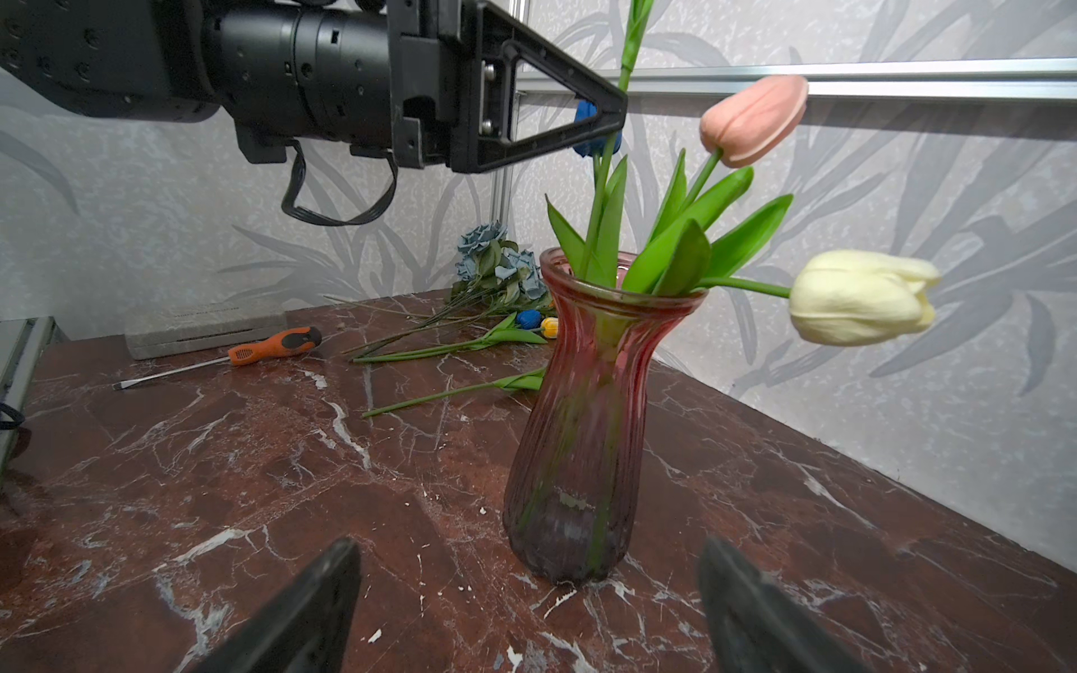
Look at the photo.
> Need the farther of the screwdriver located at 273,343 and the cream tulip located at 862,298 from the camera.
The screwdriver sits farther back.
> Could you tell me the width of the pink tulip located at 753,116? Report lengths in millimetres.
roughly 30mm
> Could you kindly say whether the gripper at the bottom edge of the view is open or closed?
It appears to be open, with a wide gap between its two fingers.
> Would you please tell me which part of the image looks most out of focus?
The dark gripper fingers at the bottom edge look the most blurred.
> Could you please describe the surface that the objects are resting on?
A reddish-brown, marble-patterned surface with pale veins.
